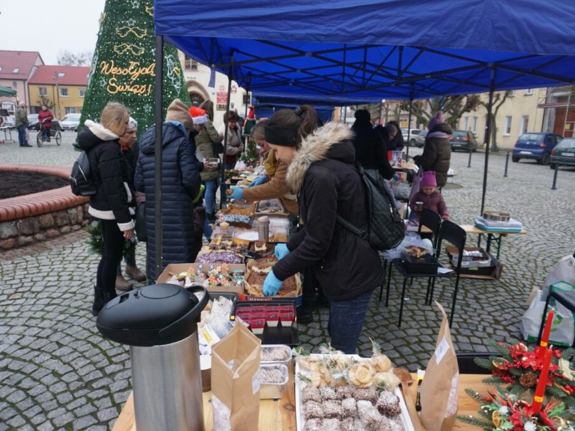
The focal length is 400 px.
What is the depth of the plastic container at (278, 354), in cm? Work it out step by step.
Edge pixels: (260, 354), (292, 353)
Actual size ≈ 14.1 cm
Size in the image = sqrt((292 - 260)^2 + (354 - 353)^2) = 32 px
Distance = focal length * actual size / size in the image = 400 * 14.1 / 32 = 176.2 cm
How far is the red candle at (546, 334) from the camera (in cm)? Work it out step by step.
Edge pixels: (551, 309), (541, 360)
Actual size ≈ 17.3 cm
Size in the image = sqrt((551 - 541)^2 + (360 - 309)^2) = 52 px
Distance = focal length * actual size / size in the image = 400 * 17.3 / 52 = 133.1 cm
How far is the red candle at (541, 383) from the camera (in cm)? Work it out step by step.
Edge pixels: (550, 347), (535, 412)
Actual size ≈ 21.4 cm
Size in the image = sqrt((550 - 535)^2 + (412 - 347)^2) = 67 px
Distance = focal length * actual size / size in the image = 400 * 21.4 / 67 = 127.8 cm
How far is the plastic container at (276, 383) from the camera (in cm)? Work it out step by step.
Edge pixels: (274, 363), (274, 399)
Actual size ≈ 14.2 cm
Size in the image = 399 - 363 = 36 px
Distance = focal length * actual size / size in the image = 400 * 14.2 / 36 = 157.8 cm
